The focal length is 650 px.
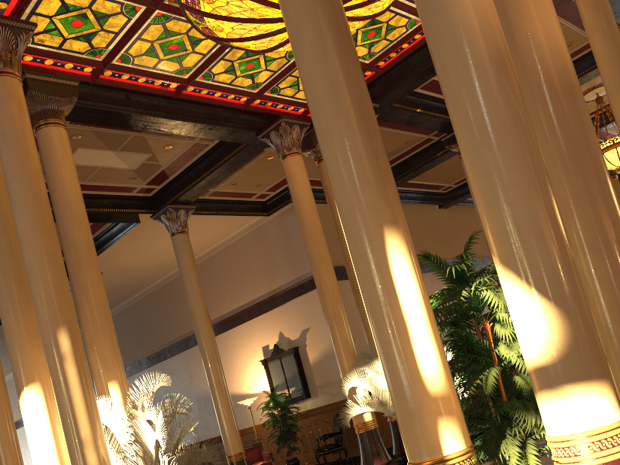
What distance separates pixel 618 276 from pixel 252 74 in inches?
290

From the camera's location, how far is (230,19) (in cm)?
783

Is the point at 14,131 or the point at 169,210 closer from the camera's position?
the point at 14,131

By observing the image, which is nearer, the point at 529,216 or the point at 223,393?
the point at 529,216

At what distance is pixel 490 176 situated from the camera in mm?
2996

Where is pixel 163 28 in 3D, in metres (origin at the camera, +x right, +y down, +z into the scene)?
(-1.76, -2.39, 8.37)

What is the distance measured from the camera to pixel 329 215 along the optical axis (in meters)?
15.7

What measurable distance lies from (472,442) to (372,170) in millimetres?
1743

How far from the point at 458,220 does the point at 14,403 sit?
66.3 feet

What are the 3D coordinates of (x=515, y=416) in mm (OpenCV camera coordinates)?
(1189, 1045, 3582)

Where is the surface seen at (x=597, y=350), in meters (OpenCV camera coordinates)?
(1.26, 0.51, 2.76)

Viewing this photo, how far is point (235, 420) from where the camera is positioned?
12.2 m

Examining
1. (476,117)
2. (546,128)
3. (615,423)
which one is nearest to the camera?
(615,423)

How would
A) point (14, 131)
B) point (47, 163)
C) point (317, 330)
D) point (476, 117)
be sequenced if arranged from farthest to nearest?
point (317, 330), point (47, 163), point (14, 131), point (476, 117)

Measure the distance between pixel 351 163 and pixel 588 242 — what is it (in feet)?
4.45

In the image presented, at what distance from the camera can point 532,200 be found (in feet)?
9.55

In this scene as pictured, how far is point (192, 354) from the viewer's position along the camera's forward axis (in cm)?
1884

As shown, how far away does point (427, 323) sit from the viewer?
3394 millimetres

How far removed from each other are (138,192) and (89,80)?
165 inches

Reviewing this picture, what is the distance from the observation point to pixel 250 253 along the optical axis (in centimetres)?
1703

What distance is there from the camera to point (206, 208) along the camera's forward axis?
14224 millimetres

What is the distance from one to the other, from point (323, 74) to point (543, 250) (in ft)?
5.28

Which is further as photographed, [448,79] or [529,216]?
[448,79]
